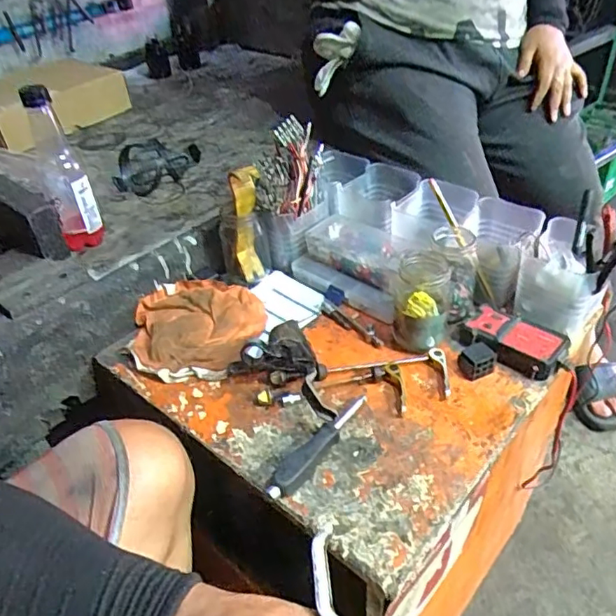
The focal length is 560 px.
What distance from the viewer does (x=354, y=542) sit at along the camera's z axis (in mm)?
474

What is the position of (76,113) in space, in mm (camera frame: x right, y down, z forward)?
(-446, -374, 1076)

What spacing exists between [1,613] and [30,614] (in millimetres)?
19

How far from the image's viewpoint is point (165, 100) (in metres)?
1.17

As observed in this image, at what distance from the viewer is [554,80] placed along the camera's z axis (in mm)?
896

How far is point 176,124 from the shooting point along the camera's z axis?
1.01 metres

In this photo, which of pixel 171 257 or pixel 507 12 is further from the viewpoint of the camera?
pixel 507 12

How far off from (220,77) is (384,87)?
561mm

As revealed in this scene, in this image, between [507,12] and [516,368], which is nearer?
[516,368]

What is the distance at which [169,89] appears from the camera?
48.62 inches

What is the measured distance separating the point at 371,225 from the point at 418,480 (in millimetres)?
356

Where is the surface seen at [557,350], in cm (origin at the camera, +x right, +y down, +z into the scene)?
(26.9, 4.6, 60.2)

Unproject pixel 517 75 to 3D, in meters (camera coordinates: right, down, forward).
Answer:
(0.337, -0.374, 0.898)

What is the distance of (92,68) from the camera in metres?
1.06

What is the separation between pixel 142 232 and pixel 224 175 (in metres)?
0.17

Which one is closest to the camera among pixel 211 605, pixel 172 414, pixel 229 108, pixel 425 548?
pixel 211 605

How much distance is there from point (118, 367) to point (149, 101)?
2.502 ft

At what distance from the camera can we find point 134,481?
0.46 m

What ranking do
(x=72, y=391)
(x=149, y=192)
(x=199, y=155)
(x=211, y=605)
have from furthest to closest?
(x=199, y=155) → (x=149, y=192) → (x=72, y=391) → (x=211, y=605)

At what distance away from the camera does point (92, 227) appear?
0.71 metres

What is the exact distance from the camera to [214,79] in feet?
4.20

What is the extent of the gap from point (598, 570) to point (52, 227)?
958 millimetres

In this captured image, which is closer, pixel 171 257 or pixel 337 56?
pixel 171 257
